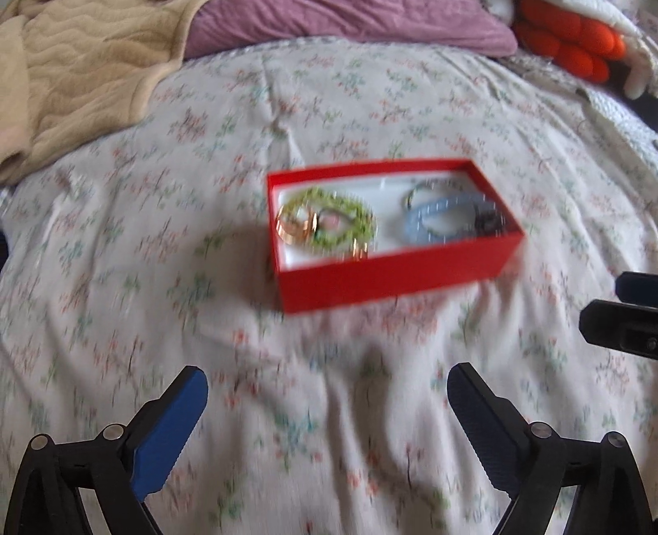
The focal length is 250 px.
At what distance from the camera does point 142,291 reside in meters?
0.221

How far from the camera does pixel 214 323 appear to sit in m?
0.200

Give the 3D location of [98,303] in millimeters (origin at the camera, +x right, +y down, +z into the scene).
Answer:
(-215, 25, 220)

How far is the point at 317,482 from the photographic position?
151 mm

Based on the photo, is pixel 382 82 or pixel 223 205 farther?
pixel 382 82

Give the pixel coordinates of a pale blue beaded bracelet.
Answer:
[435, 218]

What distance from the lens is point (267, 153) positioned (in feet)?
0.995

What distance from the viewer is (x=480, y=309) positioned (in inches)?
8.48

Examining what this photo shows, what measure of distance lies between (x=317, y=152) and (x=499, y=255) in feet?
0.695

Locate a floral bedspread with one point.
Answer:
(369, 412)

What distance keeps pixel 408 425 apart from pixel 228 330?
5.33 inches

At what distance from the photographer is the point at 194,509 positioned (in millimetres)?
136

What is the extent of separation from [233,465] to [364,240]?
172mm

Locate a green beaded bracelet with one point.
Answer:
(329, 222)

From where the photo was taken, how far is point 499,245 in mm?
189

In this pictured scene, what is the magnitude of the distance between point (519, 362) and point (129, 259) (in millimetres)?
347

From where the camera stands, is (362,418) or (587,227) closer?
(362,418)

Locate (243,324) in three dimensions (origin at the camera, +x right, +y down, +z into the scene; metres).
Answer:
(-0.059, 0.033, 0.200)

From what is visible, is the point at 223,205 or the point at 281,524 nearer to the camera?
the point at 281,524

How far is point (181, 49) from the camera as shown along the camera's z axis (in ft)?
1.387
